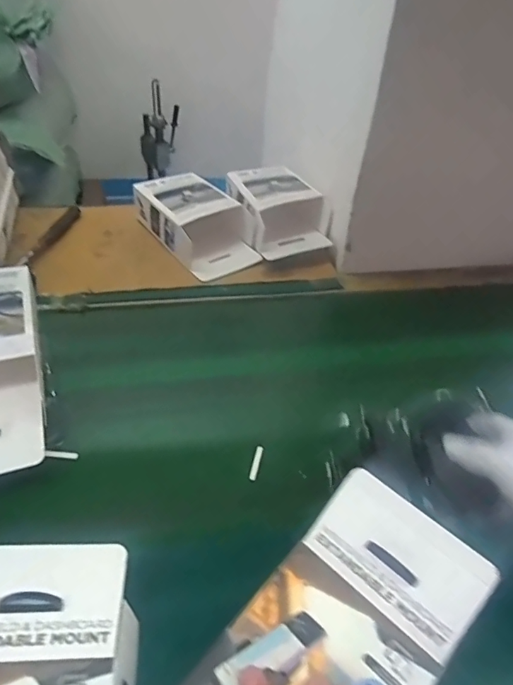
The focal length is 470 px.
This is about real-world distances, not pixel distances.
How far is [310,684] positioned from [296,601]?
0.055 meters

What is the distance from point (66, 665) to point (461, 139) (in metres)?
1.399

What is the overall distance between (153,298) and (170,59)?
1959 mm

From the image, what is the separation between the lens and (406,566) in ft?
1.226

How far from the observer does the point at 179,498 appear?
525 mm

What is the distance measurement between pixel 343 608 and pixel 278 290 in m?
0.534

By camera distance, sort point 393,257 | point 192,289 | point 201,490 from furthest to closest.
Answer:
1. point 393,257
2. point 192,289
3. point 201,490

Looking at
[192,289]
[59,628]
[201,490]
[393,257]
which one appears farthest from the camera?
[393,257]

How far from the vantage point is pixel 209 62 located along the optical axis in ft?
7.227

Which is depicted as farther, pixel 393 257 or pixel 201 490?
pixel 393 257

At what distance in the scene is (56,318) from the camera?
722 mm

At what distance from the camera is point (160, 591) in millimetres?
453

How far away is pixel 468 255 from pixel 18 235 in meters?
1.355

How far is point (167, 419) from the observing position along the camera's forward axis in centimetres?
59.4

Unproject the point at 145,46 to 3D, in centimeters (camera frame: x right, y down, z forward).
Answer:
(-52.4, -139.3, 221.3)

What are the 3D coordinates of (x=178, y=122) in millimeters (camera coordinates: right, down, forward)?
(-410, -1151, 2465)

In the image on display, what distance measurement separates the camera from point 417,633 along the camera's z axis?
1.176 ft

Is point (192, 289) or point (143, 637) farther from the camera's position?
point (192, 289)

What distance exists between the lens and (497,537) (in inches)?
19.20

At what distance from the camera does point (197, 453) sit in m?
0.565

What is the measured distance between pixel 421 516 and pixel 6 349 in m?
0.423

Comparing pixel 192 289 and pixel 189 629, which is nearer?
pixel 189 629

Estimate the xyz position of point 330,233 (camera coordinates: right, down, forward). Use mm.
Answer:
(138, -204, 876)
